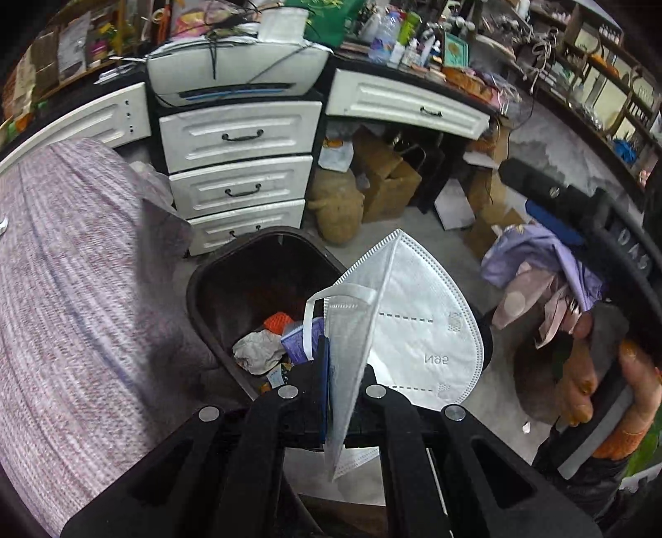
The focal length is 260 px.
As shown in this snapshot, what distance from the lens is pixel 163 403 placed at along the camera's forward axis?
109 mm

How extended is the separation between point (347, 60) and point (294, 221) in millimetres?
591

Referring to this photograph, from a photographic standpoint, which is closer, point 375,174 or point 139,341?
point 139,341

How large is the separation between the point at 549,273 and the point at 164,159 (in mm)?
1026

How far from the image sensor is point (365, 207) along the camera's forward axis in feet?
3.69

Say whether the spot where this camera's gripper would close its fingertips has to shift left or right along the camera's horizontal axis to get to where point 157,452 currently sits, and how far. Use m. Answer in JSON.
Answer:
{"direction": "left", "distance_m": 0.048}

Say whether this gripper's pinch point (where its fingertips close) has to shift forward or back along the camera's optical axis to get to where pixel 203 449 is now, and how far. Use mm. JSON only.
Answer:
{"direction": "back", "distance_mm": 81}

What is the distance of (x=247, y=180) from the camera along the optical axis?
2.228 ft

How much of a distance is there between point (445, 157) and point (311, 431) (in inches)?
53.27

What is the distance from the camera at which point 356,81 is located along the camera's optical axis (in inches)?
21.26

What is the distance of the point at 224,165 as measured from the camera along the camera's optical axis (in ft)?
1.99

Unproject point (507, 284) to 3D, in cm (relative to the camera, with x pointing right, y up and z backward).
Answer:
(50.3, -1.7, -60.5)

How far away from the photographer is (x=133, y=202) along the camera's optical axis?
0.487 ft

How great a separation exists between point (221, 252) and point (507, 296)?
2.215 ft

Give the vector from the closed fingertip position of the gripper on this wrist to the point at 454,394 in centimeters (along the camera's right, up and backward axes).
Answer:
(8.0, -4.0, -0.7)

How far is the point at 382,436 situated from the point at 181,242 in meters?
0.30

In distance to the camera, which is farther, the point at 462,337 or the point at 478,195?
the point at 478,195

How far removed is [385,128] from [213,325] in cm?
125.0

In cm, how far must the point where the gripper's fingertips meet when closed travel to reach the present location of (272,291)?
37.0

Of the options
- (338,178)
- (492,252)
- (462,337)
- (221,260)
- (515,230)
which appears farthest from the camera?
(338,178)

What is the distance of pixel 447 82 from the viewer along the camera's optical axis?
2.305 feet

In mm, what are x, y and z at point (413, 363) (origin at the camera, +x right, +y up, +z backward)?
(47, -49, -135)

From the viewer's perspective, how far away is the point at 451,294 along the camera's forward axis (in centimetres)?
12.8

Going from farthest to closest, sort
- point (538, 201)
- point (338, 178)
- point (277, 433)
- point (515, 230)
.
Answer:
point (338, 178) → point (515, 230) → point (538, 201) → point (277, 433)

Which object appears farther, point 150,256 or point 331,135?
point 331,135

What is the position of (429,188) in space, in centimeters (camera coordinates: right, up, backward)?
(52.9, 48.7, -125.0)

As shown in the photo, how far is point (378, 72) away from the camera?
531mm
